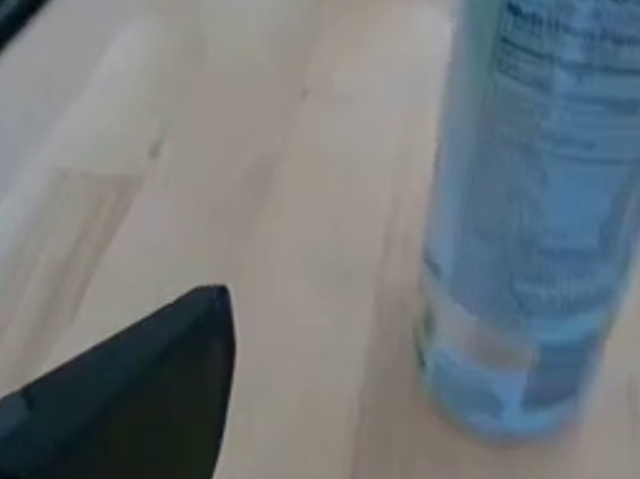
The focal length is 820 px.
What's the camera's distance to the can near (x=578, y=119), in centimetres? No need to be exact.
Depth: 16 cm.

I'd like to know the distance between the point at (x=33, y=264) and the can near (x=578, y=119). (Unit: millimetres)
About 198 mm apart.

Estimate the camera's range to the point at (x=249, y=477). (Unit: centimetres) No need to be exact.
It's 23 cm away.

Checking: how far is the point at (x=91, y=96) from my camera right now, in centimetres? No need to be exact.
It's about 37 cm away.

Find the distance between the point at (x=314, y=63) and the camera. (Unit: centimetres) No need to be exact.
Estimated at 39 cm.

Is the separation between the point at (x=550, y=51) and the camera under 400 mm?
Yep.

